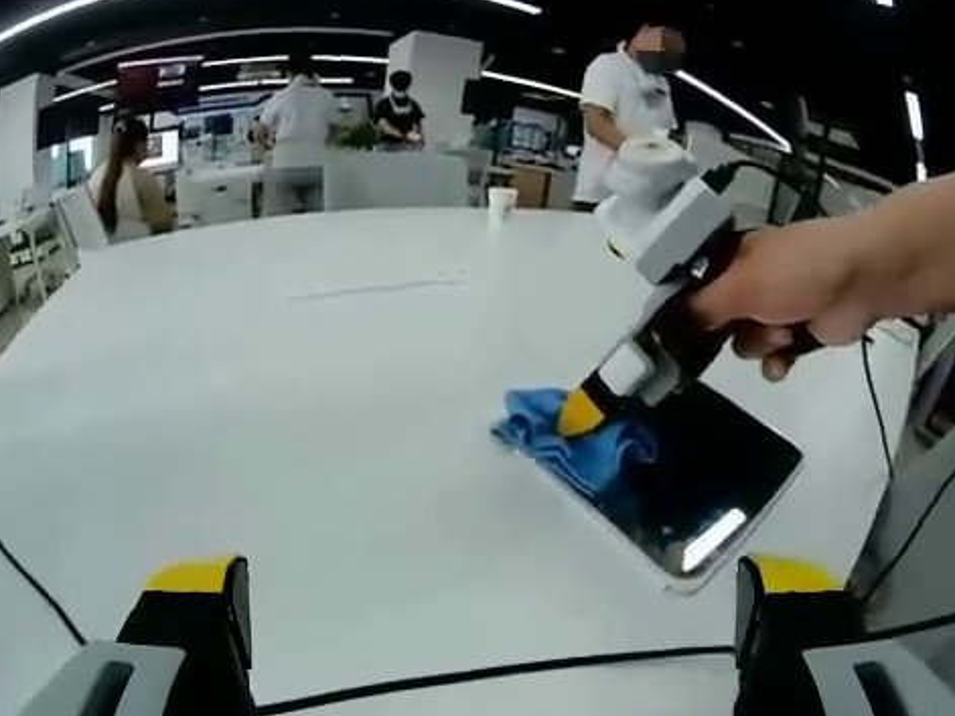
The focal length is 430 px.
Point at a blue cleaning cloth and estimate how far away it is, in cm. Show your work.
Pixel: (595, 459)
Edges: (506, 414), (627, 466)
Apparent size = sqrt((627 - 506)^2 + (466 - 414)^2) = 132 px
Actual size: about 9.5 cm
Distance = focal length * actual size / apparent size = 430 * 9.5 / 132 = 30.9 cm
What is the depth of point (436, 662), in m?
0.177
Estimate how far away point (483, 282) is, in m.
0.643
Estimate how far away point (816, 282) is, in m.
0.165
